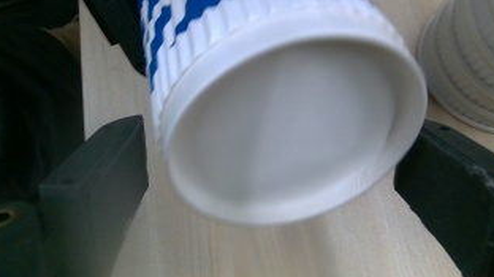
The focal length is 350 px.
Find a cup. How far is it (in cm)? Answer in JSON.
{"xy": [288, 92], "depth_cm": 7.1}
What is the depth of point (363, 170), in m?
0.087
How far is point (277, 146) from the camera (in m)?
0.079
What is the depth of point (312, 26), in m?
0.061
